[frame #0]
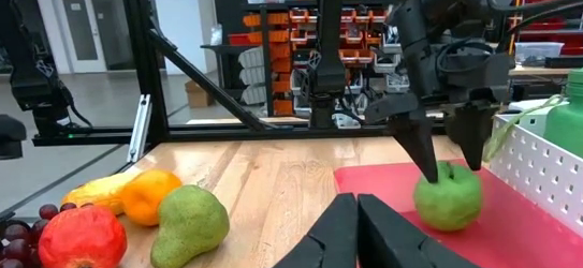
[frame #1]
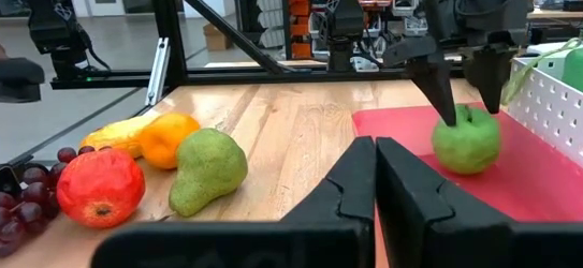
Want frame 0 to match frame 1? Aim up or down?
Down
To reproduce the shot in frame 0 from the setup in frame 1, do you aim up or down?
Up
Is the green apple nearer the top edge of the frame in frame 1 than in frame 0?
Yes
